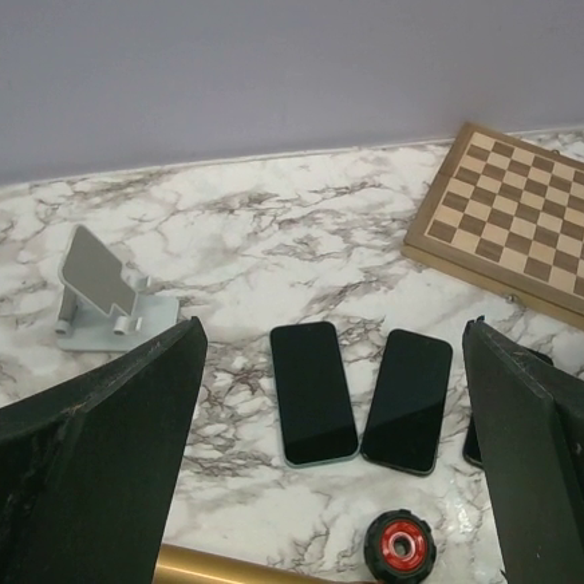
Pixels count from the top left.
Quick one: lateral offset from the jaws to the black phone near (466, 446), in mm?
right 112

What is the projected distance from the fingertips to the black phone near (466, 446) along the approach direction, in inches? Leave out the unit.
4.3

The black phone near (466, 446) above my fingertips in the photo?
no

